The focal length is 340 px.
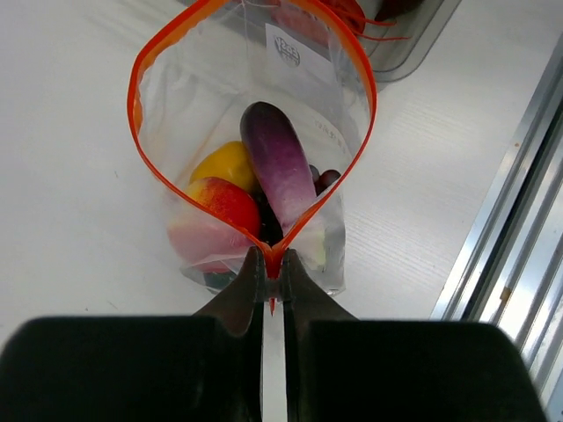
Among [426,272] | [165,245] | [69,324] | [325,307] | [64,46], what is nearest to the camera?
[69,324]

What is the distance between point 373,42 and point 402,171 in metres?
0.158

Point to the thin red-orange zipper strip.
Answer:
(365, 88)

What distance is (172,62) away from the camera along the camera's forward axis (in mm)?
414

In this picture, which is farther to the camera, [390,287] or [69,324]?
[390,287]

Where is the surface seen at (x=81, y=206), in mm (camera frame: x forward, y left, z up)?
(410, 243, 10)

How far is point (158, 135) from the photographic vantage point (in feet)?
1.319

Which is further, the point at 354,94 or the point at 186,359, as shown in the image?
the point at 354,94

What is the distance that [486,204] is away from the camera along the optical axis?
36.6 centimetres

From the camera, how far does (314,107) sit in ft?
1.297

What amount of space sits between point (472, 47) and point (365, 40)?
0.405 feet

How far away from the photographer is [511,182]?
1.213ft

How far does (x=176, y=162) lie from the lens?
1.302ft

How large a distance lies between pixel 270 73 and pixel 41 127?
0.298 metres

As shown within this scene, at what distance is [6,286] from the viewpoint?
0.403 meters

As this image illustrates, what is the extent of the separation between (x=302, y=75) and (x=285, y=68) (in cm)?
2.2

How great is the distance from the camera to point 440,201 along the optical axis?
0.371 metres

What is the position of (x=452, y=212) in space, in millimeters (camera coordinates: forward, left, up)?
(368, -183, 2)
